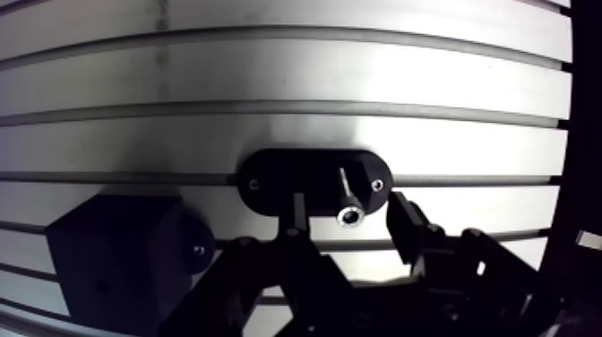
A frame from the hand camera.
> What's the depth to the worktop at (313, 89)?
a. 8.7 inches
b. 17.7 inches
a
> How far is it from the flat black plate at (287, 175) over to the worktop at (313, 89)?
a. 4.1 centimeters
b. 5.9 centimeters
b
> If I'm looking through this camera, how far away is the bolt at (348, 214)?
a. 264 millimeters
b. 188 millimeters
b
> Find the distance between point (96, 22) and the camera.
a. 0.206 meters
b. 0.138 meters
a
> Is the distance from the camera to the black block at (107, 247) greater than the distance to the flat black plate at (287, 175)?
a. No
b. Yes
a
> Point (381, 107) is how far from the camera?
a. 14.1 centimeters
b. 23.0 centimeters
b
